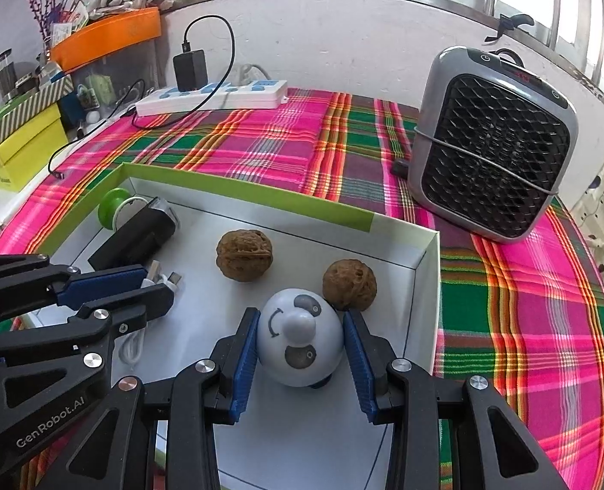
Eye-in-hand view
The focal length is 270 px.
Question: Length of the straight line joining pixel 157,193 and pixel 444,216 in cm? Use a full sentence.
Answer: Between pixel 157,193 and pixel 444,216, the distance is 22.7 cm.

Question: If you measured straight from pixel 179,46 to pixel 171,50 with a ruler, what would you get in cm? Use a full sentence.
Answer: The distance separating pixel 179,46 and pixel 171,50 is roughly 2.5 cm.

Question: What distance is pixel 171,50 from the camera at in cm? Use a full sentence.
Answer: In camera coordinates, pixel 171,50 has a depth of 42.6 cm.

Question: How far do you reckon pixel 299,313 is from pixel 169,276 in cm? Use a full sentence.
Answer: The segment joining pixel 299,313 and pixel 169,276 has a length of 8.9 cm.

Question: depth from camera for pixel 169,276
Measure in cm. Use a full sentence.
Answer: From where the picture was taken, pixel 169,276 is about 14.4 cm away.

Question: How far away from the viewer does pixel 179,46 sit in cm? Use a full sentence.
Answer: Judging by eye, pixel 179,46 is 41.8 cm from the camera.

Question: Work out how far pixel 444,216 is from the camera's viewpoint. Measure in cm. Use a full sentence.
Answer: The distance between the lens and pixel 444,216 is 18.0 cm.

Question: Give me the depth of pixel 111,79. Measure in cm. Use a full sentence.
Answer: From where the picture was taken, pixel 111,79 is about 34.1 cm away.

